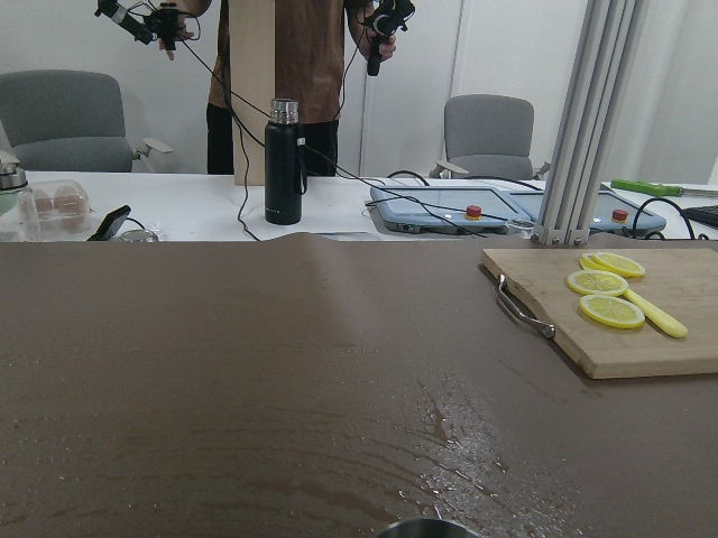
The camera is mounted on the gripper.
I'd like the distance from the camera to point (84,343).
42.9cm.
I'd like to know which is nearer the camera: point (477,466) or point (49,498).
That would be point (49,498).
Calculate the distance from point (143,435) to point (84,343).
About 13.1cm, straight-line.
